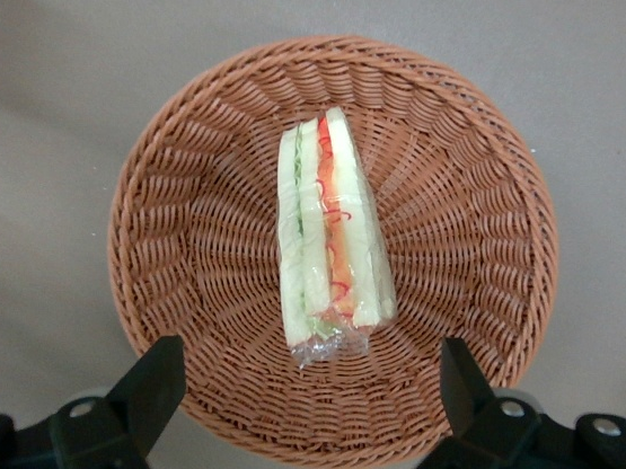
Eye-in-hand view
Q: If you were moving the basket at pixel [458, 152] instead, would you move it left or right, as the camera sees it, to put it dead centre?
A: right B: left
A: B
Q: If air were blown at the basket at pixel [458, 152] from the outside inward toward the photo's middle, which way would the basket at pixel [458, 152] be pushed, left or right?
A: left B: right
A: A
